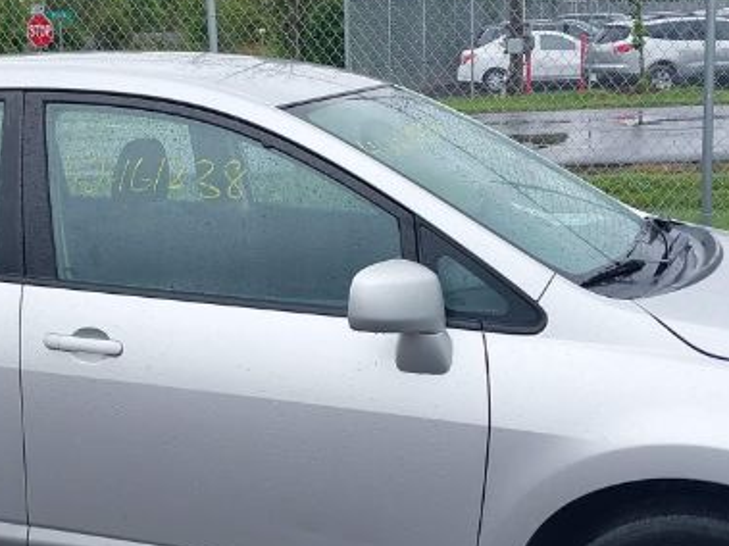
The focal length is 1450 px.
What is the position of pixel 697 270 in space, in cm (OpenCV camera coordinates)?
(92, 0, 416)

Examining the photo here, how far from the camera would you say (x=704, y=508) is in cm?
353

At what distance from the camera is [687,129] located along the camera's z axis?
9.13 meters

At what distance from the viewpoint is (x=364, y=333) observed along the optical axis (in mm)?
3669

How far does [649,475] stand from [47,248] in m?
1.74

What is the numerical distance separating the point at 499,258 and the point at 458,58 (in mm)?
7026

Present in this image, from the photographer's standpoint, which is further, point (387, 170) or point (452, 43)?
point (452, 43)

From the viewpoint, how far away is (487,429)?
140 inches

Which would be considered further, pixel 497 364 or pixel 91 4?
pixel 91 4

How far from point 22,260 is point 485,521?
4.88ft

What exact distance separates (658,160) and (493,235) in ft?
19.0

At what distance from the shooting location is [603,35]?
31.5 ft

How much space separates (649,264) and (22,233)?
5.79 ft

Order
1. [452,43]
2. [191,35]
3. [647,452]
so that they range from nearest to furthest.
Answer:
[647,452] < [191,35] < [452,43]

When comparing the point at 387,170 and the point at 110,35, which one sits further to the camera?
the point at 110,35

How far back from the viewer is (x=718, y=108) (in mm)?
8486

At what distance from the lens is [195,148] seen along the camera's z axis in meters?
4.01

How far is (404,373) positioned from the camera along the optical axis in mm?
3625

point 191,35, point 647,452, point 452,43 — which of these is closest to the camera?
point 647,452

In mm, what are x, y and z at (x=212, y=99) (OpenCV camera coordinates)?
(-420, -480, 4024)

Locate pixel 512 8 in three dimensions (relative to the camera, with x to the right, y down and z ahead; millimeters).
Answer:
(950, -1710, 9691)

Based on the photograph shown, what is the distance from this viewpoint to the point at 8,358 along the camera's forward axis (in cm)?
395

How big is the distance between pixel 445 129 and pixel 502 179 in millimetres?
321
